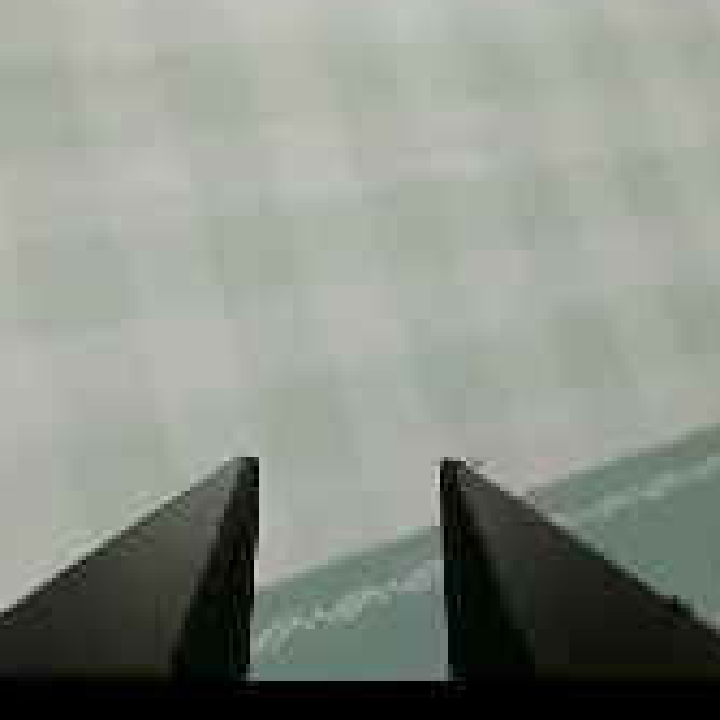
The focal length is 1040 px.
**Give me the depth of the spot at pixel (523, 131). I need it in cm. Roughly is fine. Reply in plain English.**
I'd estimate 52 cm.

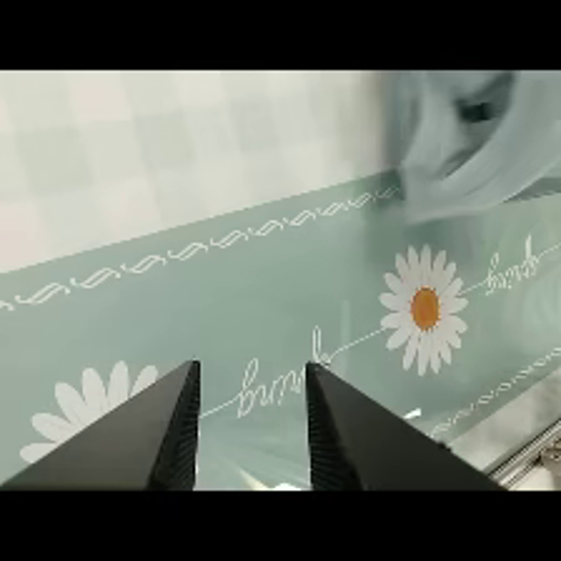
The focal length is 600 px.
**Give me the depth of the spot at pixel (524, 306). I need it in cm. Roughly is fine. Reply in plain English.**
I'd estimate 64 cm.

